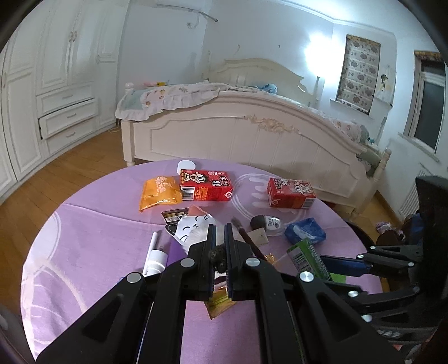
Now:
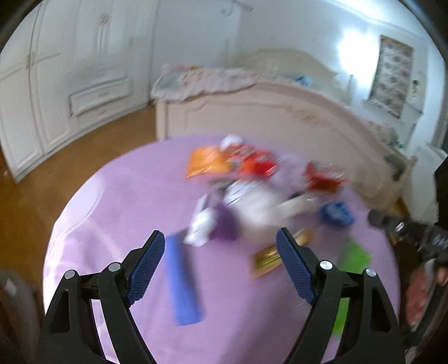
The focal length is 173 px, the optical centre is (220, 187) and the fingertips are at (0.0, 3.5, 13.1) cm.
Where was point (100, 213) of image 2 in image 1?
[60, 255]
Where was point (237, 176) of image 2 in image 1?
[192, 204]
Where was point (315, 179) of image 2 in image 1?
[278, 198]
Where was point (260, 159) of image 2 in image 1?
[216, 183]
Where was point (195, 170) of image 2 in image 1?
[149, 202]
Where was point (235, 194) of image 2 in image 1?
[182, 232]
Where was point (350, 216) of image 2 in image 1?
[321, 230]
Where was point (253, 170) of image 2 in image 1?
[209, 195]
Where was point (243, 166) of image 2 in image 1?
[197, 193]
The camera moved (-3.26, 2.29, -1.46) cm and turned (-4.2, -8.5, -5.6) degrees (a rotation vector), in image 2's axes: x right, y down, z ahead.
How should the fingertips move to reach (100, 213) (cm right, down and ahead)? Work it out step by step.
Match in image 1: (60, 255)
Lens distortion: too large to triangulate
Estimated depth ≈ 18.6 cm
Right of the camera ≈ -15.7 cm
Down from the camera ≈ 3.4 cm
Offset = (right, down, depth) - fingertips = (-15.7, 3.4, 18.6) - (0.0, 3.5, 13.1) = (-15.7, -0.1, 5.5) cm
Between the fingers? no
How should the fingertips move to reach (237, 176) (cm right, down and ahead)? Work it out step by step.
Match in image 1: (192, 204)
Lens distortion: small
With the camera's turn undone = (192, 204) rotated by (4.2, 8.5, 5.6) degrees = (217, 190)
Disparity in x = 217 - 237 = -20 px
Pixels from centre = 217 - 220 = -3 px
Depth = (focal length * move right - pixels from centre * move ahead) / disparity = (173 * (-3.26) - (-3) * (-1.46)) / (-20) = (-563.98 - 4.38) / (-20) = -568.36 / (-20) = 28.4 cm
Right of the camera = (x - centre x) * depth / focal length = (237 - 220) * 28.4 / 173 = 2.8 cm
Down from the camera = (y - centre y) * depth / focal length = (176 - 187) * 28.4 / 173 = -1.8 cm
Offset = (right, down, depth) - fingertips = (2.8, -1.8, 28.4) - (0.0, 3.5, 13.1) = (2.8, -5.3, 15.3) cm
Between the fingers? no
